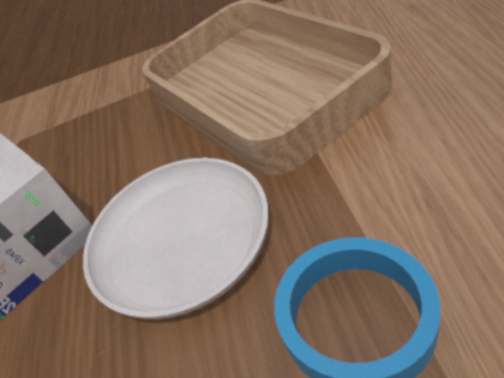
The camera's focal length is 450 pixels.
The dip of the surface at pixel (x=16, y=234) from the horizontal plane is 90°.
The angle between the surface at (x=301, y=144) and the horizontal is 90°.
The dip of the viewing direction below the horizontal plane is 44°.
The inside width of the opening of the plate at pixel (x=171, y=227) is 5.9 inches.
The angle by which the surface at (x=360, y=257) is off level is 90°.
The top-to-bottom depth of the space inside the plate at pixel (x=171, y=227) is 0.6 inches.
